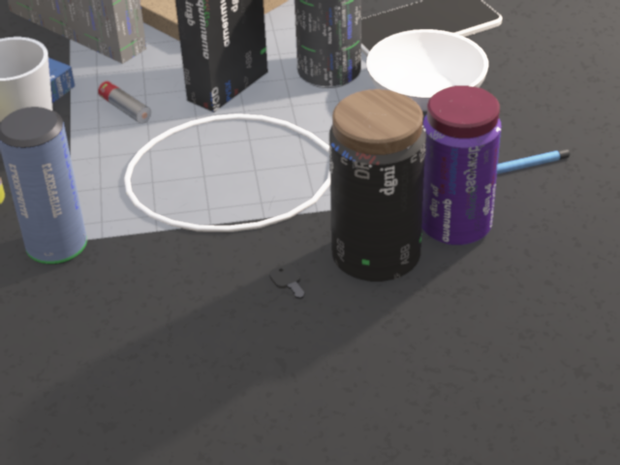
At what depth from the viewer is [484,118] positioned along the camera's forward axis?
95.2cm

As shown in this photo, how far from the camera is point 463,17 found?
1296 mm

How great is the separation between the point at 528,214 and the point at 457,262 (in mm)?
90

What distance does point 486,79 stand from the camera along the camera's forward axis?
122.2 cm

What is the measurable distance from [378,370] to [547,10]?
56.4cm

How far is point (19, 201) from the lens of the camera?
0.986 m

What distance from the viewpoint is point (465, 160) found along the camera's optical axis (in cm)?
96.6

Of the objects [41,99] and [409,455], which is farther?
[41,99]

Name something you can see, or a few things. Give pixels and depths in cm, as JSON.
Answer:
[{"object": "pen", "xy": [533, 161], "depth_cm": 110.8}, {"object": "jar", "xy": [460, 164], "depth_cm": 96.9}]

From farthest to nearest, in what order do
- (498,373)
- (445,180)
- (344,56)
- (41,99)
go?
(344,56) > (41,99) > (445,180) > (498,373)

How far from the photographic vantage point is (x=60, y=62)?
127.0 cm

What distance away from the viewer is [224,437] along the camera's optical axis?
88.5 centimetres

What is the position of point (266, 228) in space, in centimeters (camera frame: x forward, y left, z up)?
(106.0, 3.8, 0.4)

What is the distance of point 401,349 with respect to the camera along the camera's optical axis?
946mm

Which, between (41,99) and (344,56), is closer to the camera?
(41,99)

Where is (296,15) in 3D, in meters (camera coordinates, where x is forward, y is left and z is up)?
(1.180, 0.013, 0.214)

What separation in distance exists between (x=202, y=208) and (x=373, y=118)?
225 millimetres

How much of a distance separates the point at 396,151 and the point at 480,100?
0.340 ft
